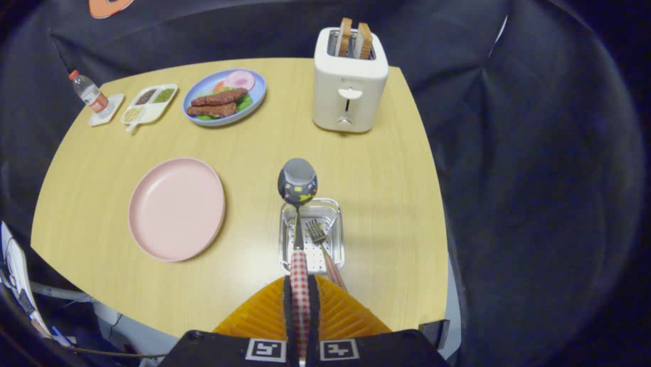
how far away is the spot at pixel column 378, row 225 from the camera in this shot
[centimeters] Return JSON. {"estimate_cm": 37.2}
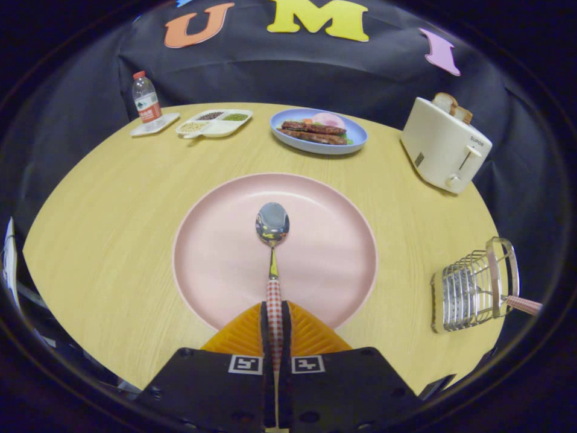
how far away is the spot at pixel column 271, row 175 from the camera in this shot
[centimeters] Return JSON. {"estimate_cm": 23.9}
